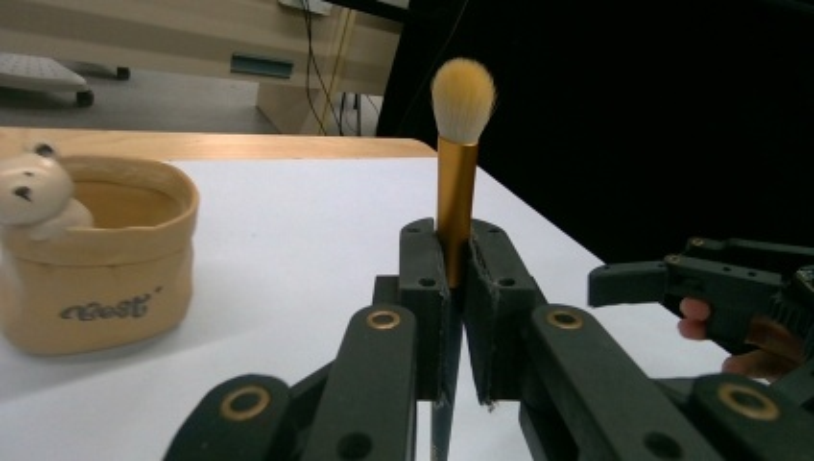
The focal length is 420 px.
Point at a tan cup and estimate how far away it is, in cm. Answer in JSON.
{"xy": [95, 283], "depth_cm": 18.2}
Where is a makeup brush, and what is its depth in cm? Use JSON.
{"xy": [461, 81], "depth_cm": 8.1}
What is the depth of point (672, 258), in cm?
22.3
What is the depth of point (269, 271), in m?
0.295
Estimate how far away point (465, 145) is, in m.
0.088
